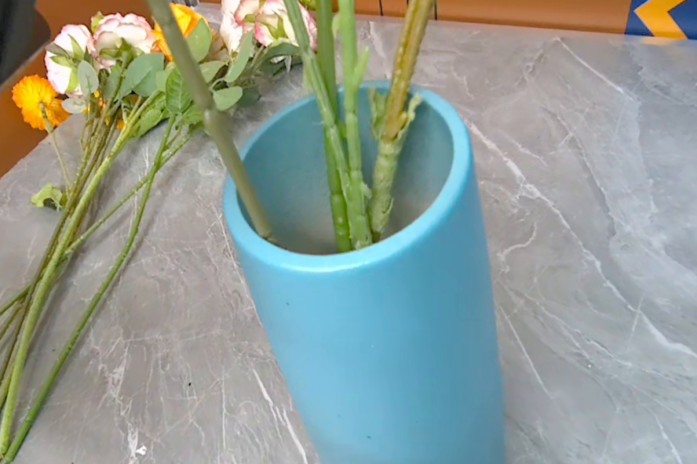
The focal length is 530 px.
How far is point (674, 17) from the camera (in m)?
0.499
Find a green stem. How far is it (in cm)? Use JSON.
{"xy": [383, 208], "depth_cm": 17.6}
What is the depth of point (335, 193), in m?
0.176
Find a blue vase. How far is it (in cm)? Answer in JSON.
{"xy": [377, 320], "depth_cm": 14.0}
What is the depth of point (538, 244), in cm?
38.4
